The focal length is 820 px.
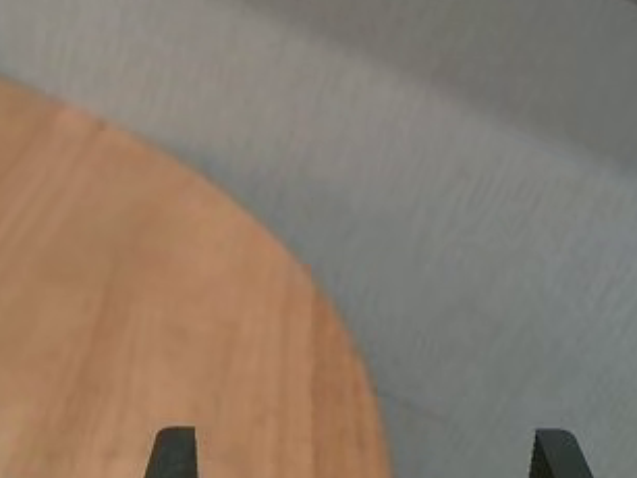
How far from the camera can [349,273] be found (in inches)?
23.27

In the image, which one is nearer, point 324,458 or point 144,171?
point 324,458

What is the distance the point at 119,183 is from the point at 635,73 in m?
0.324

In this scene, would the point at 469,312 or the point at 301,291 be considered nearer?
the point at 301,291

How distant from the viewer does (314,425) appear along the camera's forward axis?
0.387 metres

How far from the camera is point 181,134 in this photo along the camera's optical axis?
0.582 meters

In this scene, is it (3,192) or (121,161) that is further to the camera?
(121,161)

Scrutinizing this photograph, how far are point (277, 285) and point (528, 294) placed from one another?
0.614 feet

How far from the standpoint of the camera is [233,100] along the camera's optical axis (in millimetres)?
562

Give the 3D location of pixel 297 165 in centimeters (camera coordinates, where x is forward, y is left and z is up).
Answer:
(56.9, 1.5, 5.1)

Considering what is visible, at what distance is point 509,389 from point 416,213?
0.150m

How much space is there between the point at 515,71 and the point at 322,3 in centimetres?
12.9

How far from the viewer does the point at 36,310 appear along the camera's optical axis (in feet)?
1.278

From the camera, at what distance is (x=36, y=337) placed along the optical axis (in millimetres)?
374

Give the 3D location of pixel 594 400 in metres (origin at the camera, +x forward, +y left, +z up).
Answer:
(0.581, -0.195, -0.114)

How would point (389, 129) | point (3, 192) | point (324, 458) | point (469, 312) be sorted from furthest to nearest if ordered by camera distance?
1. point (469, 312)
2. point (389, 129)
3. point (3, 192)
4. point (324, 458)

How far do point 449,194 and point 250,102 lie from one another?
14.8 centimetres

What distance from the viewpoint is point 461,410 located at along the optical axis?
0.613m

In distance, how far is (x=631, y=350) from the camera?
55.9 centimetres

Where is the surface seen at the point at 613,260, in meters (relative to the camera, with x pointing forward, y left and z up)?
(0.538, -0.193, -0.014)

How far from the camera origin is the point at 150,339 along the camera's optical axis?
15.72 inches

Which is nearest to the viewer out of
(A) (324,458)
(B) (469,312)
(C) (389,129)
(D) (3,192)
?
(A) (324,458)

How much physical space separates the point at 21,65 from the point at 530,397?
1.447 ft
